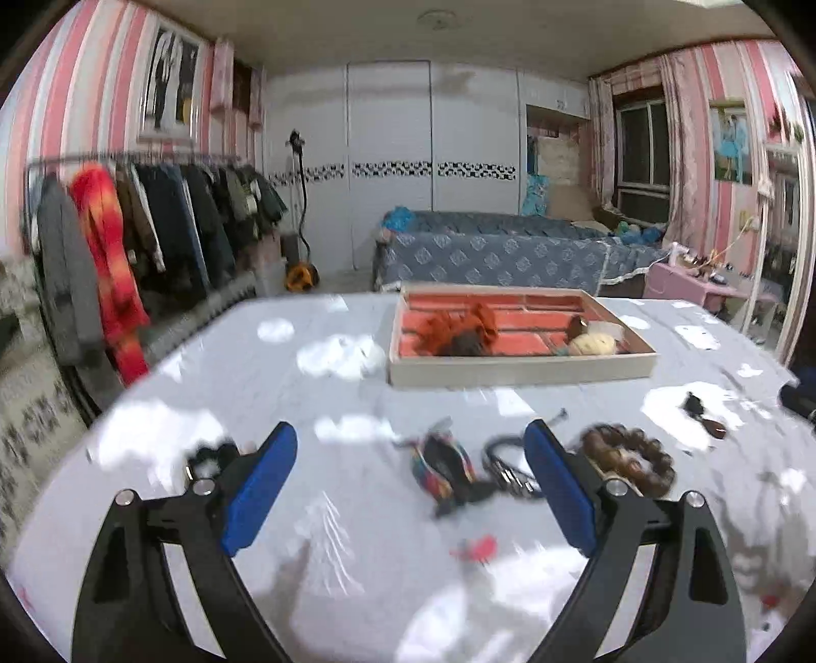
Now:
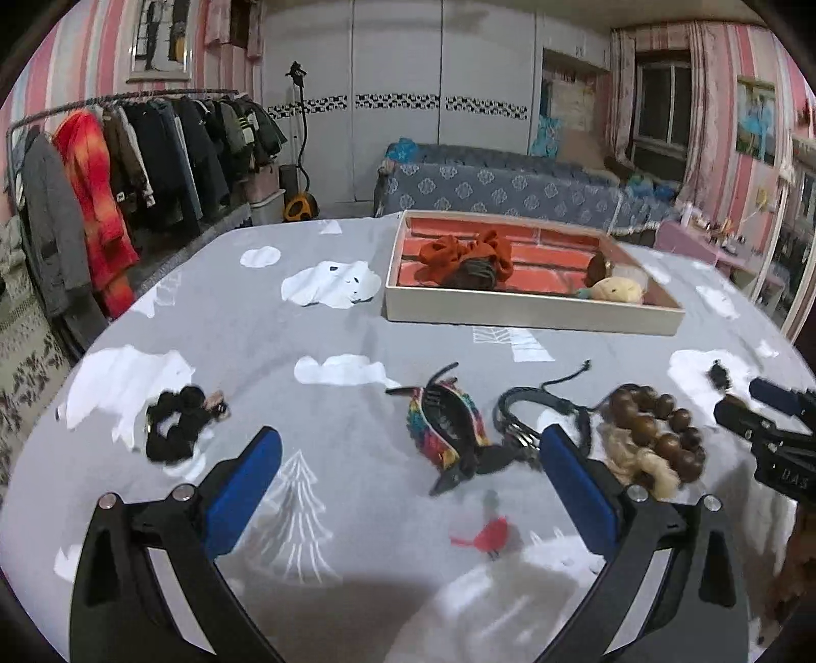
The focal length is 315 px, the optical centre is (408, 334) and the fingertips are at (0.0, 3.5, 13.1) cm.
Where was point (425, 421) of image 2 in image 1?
[425, 465]
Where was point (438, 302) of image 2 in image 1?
[434, 369]
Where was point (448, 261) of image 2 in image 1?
[441, 334]
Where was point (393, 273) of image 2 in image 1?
[395, 346]
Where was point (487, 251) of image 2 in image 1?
[475, 323]
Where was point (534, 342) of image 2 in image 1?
[517, 398]
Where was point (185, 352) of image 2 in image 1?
[214, 412]
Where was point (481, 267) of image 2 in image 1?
[469, 339]
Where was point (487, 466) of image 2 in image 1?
[477, 496]
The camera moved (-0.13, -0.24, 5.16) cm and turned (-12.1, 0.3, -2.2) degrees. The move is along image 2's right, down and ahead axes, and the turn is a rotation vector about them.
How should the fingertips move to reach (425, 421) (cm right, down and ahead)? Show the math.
Same point in image 1: (425, 465)
Lens distortion: too large to triangulate
Depth by eye ≈ 17.1 cm
Right of the camera = (x − centre x) × depth / focal length = (425 − 408) × 17.1 / 315 = 0.9 cm
Down from the camera = (y − centre y) × depth / focal length = (421 − 334) × 17.1 / 315 = 4.7 cm
From the fingertips = (right, down, depth) − fingertips = (0.9, 4.7, 17.1) − (0.0, 3.5, 13.1) = (0.9, 1.2, 4.0) cm
Between the fingers? no
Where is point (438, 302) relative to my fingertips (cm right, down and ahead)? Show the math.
Same point in image 1: (434, 369)
Lens distortion: small
Without the rotation = (434, 369) rotated by (12.1, -0.3, 2.2) degrees = (432, 303)
Disparity in x = 432 − 438 = -6 px, too small to triangulate
Depth by eye ≈ 26.2 cm
Right of the camera = (x − centre x) × depth / focal length = (438 − 408) × 26.2 / 315 = 2.5 cm
Down from the camera = (y − centre y) × depth / focal length = (302 − 334) × 26.2 / 315 = -2.7 cm
From the fingertips = (right, down, depth) − fingertips = (2.5, -2.7, 26.2) − (0.0, 3.5, 13.1) = (2.5, -6.2, 13.1) cm
Between the fingers? no
